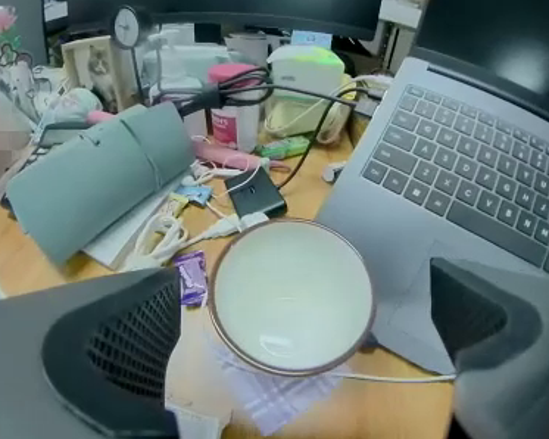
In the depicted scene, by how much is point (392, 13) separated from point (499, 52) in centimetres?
40.7

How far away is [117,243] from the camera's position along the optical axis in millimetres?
197

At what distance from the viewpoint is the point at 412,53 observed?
0.530 feet

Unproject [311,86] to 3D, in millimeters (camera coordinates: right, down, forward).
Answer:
(46, -178, 259)

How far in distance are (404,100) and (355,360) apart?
23.1 cm

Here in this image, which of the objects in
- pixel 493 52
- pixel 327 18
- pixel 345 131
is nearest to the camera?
pixel 493 52

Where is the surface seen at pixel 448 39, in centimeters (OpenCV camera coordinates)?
(17.5, -17.5, 13.3)

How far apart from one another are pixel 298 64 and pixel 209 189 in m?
0.195

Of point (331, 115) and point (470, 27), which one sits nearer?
point (470, 27)

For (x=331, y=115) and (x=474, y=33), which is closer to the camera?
(x=474, y=33)

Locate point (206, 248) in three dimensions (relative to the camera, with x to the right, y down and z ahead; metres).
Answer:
(-0.065, 0.029, 0.218)

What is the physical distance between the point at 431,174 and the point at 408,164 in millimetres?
22

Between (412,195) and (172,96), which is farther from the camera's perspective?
(172,96)

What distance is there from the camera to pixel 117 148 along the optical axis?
186mm

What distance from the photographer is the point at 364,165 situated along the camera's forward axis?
0.588 feet

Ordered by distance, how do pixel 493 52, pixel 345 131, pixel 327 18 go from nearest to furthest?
1. pixel 493 52
2. pixel 327 18
3. pixel 345 131

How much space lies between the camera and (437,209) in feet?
0.496

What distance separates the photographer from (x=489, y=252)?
5.16 inches

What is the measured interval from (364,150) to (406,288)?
12.1 centimetres

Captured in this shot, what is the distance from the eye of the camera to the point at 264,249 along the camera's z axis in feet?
0.373

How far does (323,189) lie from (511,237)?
8.10 inches

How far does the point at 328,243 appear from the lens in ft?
0.382

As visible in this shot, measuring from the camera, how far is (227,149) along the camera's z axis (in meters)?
0.288
